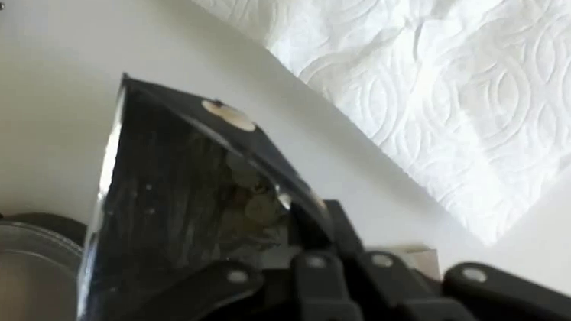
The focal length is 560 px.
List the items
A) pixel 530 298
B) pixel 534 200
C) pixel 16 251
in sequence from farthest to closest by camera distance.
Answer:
pixel 534 200 > pixel 16 251 > pixel 530 298

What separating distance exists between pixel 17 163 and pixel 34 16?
9.4cm

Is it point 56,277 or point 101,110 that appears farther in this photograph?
point 101,110

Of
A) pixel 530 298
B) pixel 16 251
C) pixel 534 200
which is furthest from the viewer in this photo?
pixel 534 200

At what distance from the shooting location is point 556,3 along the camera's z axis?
1.052 feet

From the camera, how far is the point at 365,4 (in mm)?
312

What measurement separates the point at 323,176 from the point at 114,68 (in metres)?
0.143

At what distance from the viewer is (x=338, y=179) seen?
343 millimetres

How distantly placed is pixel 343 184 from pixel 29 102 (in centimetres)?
20.3

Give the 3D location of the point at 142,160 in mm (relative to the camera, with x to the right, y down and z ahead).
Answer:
(-40, 0, 155)

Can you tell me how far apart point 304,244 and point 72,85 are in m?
0.247

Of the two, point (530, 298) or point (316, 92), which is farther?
point (316, 92)

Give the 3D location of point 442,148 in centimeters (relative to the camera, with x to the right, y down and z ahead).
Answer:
(8.5, -0.6, 32.2)

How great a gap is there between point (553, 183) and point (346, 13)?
148 mm

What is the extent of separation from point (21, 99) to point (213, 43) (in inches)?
5.04

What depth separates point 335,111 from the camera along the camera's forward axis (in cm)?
33.6

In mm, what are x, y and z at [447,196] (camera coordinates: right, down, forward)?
(88, 20, 324)

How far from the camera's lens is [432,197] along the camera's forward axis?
34.2 cm

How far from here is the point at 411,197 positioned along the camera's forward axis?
343 millimetres

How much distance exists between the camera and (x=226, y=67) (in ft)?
1.093

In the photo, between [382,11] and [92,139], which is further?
[92,139]

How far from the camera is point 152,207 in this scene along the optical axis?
0.156 meters

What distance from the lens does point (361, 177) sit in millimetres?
342
